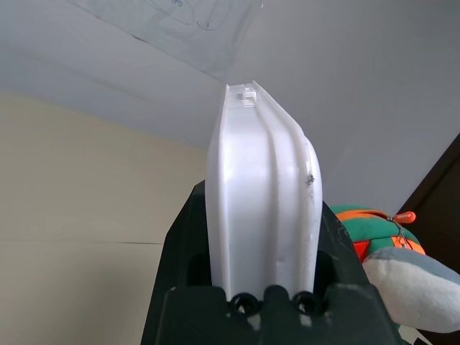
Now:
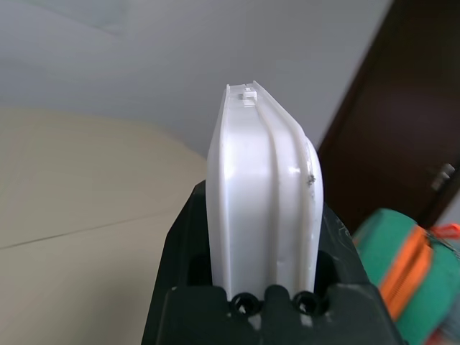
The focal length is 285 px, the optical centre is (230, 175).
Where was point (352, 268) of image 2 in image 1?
on the gripper
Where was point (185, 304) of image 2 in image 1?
on the gripper
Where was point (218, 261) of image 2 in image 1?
on the gripper
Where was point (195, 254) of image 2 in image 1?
on the gripper
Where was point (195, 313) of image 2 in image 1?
on the gripper
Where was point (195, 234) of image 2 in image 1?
on the gripper
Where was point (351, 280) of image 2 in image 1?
on the gripper
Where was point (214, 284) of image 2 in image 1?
on the gripper
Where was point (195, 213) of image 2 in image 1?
on the gripper
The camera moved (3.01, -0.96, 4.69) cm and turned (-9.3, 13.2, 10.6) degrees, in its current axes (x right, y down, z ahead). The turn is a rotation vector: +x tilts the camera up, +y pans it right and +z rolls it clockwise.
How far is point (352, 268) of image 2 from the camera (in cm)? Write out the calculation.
In image 1: it moves with the camera, so can't triangulate
Depth ~ 6.9 cm
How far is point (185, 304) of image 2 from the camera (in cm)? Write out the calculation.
In image 1: it moves with the camera, so can't triangulate
Depth ~ 6.1 cm
